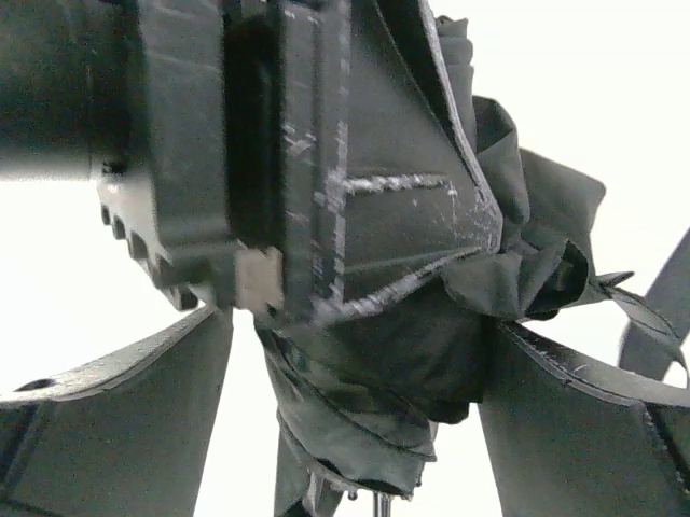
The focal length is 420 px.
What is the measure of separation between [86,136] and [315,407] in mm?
89

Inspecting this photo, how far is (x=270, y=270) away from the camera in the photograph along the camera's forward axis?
73mm

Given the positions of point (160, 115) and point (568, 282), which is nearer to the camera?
point (160, 115)

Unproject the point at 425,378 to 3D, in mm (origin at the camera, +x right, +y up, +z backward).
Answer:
(21, -33, -118)

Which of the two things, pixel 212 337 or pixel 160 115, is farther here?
pixel 212 337

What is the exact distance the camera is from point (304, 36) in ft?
0.219

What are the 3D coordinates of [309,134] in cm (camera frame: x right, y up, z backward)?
(-0.7, 2.1, -7.0)

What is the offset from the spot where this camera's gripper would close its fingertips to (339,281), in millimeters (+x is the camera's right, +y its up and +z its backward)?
(-1, 13, 68)

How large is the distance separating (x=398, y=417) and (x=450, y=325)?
31mm

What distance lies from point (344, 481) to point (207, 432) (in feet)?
0.142

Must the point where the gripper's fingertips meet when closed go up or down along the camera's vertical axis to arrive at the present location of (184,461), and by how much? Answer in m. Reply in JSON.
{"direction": "down", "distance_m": 0.033}

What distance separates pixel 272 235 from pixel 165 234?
0.057ft

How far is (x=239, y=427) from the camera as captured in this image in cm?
19.9

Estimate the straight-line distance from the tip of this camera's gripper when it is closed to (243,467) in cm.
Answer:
11.1

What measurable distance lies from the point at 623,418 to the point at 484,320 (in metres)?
0.060

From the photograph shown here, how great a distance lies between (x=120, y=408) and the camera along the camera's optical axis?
0.247ft

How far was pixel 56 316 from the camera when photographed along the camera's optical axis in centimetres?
18.1

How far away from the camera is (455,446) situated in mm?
204

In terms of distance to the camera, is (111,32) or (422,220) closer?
(111,32)

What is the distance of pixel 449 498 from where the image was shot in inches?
8.18

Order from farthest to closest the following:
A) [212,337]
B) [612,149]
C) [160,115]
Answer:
[612,149] → [212,337] → [160,115]

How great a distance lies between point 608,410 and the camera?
0.064 m

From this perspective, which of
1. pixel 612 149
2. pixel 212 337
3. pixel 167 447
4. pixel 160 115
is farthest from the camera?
pixel 612 149

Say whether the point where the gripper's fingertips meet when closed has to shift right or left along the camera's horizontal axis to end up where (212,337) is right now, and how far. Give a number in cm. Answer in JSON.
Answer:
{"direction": "left", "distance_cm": 3.9}

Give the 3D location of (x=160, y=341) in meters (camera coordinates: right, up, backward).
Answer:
(-0.046, -0.019, -0.102)

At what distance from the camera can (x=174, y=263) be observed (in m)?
0.067
